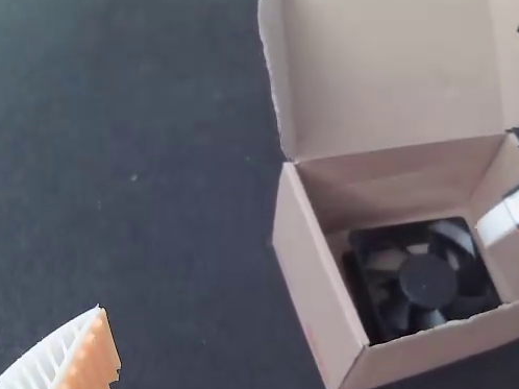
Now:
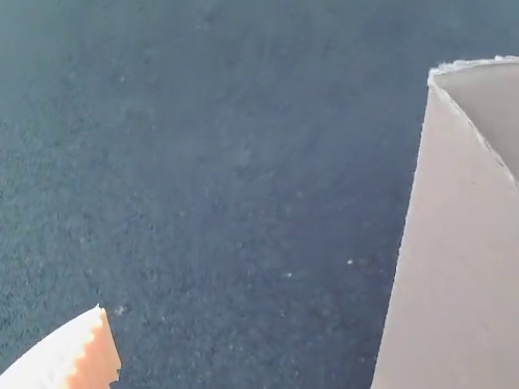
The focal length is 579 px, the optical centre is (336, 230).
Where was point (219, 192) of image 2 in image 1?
[204, 112]
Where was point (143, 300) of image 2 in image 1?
[150, 171]
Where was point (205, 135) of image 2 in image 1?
[196, 81]
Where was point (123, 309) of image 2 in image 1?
[136, 176]
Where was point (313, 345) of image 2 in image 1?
[262, 198]
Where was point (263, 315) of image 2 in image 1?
[229, 179]
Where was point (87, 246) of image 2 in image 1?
[113, 142]
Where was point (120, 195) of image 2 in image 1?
[137, 114]
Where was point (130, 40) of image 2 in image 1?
[144, 28]
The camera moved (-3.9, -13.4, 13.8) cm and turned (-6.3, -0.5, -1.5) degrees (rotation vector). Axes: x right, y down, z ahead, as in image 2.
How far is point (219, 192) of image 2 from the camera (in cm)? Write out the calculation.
In image 1: (204, 112)
Lens distortion: too large to triangulate
Depth by eye ≈ 32.8 cm
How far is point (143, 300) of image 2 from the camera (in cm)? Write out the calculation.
In image 1: (150, 171)
Lens distortion: too large to triangulate
Depth by eye ≈ 28.8 cm
